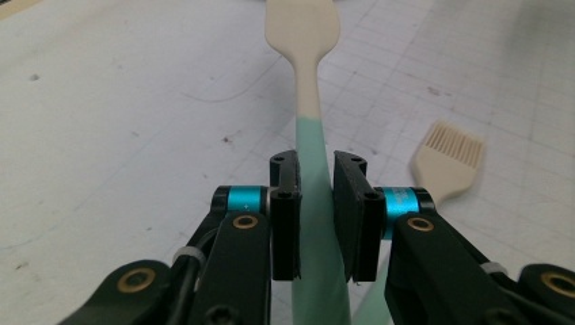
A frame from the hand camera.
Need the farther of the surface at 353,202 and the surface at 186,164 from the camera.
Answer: surface at 186,164
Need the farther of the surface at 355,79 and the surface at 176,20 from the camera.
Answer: surface at 176,20
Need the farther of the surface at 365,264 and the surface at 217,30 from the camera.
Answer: surface at 217,30
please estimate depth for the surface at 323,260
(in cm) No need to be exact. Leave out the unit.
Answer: 8
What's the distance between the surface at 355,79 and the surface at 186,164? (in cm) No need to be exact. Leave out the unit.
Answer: 13
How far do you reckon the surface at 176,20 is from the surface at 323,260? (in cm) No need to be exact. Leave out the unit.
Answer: 25
